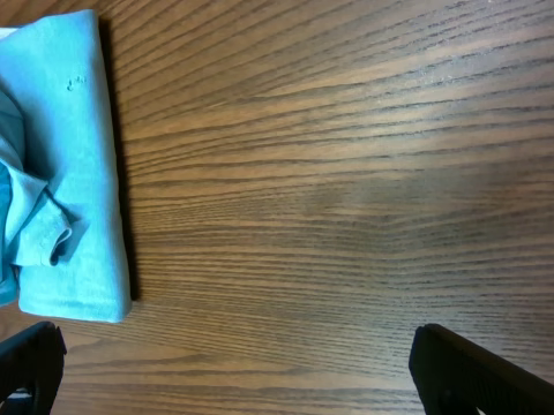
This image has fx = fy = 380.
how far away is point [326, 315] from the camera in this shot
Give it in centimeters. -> 21.6 centimeters
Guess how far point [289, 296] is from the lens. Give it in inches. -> 8.8 inches
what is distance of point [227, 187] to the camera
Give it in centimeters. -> 22.6 centimeters
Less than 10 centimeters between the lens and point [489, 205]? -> No
